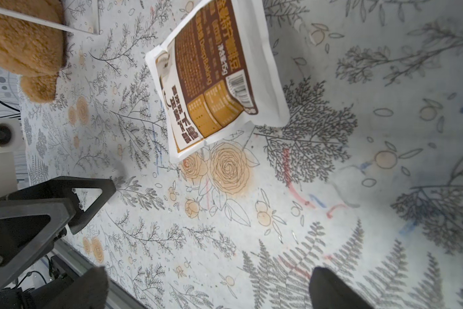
Looking at the gripper, is the brown teddy bear @ 21,45 off to its left or its right?
Answer: With the gripper as reference, the brown teddy bear @ 21,45 sits to the left.
How far is the brown teddy bear @ 21,45 in front of your fingers, counting only the gripper's forward direction? A rough figure will do.
Answer: To be level with the brown teddy bear @ 21,45, the gripper must still advance 247 millimetres.
Which way in the onboard image, up or down, gets the tool pointing at the brown teddy bear @ 21,45?
Answer: For pointing at the brown teddy bear @ 21,45, the required shift in the wrist image is up.
